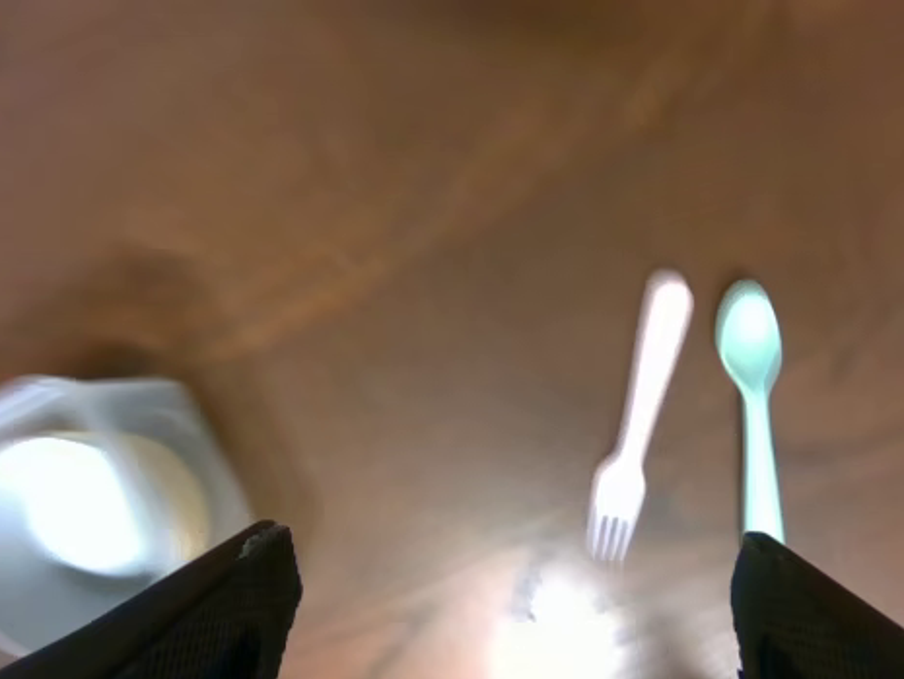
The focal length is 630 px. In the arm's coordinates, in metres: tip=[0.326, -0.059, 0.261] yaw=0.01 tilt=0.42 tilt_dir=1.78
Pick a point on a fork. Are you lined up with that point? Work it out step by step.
Fork: at (617, 499)
Where the gripper would land: (549, 399)
Gap right in the image ≈ 0.038 m
Gap up in the image ≈ -0.057 m
Image right, in the arm's axes = (cos(yaw), sin(yaw)) = (cos(0.01), sin(0.01)) = (1.000, 0.010)
Image up, in the arm's axes = (-sin(yaw), cos(yaw)) = (-0.010, 1.000)
Move = gap right × image right + gap up × image up = 0.038 × (1.000, 0.010) + (-0.057) × (-0.010, 1.000) = (0.039, -0.057) m
Goal = tip + move = (0.326, -0.059) + (0.039, -0.057) = (0.365, -0.116) m
Length of the move = √(0.039² + (-0.057)²) = 0.069 m
Lined up (within 0.02 m)? 0.069 ≥ 0.02, so no
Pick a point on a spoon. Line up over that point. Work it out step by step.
Spoon: at (747, 327)
Where the gripper would land: (549, 399)
Gap right in the image ≈ 0.108 m
Gap up in the image ≈ 0.041 m
Image right, in the arm's axes = (cos(yaw), sin(yaw)) = (cos(0.01), sin(0.01)) = (1.000, 0.010)
Image up, in the arm's axes = (-sin(yaw), cos(yaw)) = (-0.010, 1.000)
Move = gap right × image right + gap up × image up = 0.108 × (1.000, 0.010) + 0.041 × (-0.010, 1.000) = (0.108, 0.042) m
Goal = tip + move = (0.326, -0.059) + (0.108, 0.042) = (0.434, -0.017) m
Length of the move = √(0.108² + 0.042²) = 0.116 m
Lined up already (within 0.02 m)? 0.116 ≥ 0.02, so no
